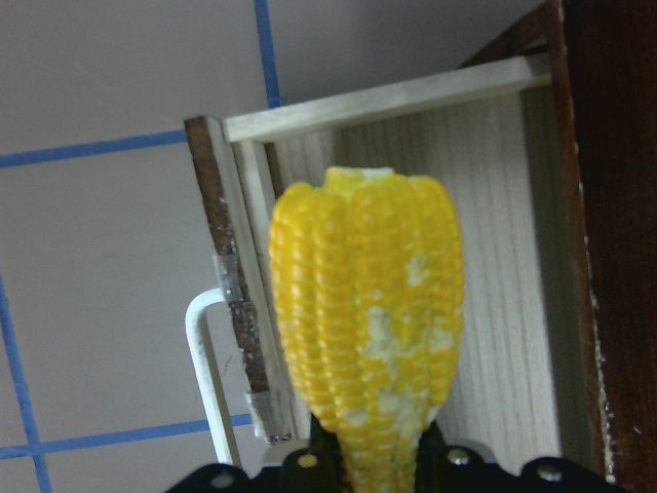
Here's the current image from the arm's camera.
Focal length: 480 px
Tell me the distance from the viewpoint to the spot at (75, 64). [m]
0.359m

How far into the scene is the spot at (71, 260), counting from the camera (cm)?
37.9cm

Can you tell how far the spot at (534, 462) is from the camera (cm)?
10.9cm

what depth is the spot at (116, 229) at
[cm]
37.7cm

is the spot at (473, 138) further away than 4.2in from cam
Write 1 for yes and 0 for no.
1

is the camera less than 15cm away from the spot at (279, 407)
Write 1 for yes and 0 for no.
0

